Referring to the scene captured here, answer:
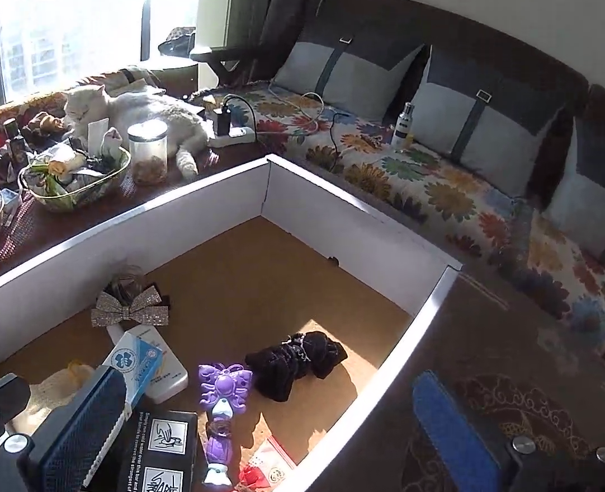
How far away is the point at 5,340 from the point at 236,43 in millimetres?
1678

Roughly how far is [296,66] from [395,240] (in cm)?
130.9

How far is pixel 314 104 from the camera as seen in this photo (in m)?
1.356

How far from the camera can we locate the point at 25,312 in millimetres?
270

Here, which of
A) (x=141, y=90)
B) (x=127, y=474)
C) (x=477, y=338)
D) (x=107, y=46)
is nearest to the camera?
(x=127, y=474)

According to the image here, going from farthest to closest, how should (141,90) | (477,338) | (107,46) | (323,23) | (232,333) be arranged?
(107,46) > (323,23) > (141,90) > (477,338) > (232,333)

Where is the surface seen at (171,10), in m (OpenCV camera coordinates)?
(-1.165, -2.293, 2.561)

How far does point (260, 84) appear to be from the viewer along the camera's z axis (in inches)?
58.49

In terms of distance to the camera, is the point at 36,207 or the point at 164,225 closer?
the point at 164,225

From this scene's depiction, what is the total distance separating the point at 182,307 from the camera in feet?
1.260

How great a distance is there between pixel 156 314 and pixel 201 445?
144 millimetres

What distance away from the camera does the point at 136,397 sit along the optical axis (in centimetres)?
23.9

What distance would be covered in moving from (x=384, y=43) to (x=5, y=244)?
1488 millimetres

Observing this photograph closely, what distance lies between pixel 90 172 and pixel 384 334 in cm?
62.8

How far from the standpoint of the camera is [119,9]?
7.363 ft

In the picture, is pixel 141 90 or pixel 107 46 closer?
pixel 141 90

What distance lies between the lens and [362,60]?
1.287 meters

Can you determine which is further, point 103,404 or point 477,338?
point 477,338

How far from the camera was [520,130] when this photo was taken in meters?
1.011

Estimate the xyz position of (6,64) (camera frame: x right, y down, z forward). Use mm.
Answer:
(-2315, -1564, 1712)

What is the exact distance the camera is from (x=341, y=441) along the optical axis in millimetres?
205

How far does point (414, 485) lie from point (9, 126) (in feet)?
3.179

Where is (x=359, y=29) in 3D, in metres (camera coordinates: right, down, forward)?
(0.276, -0.970, 1.312)
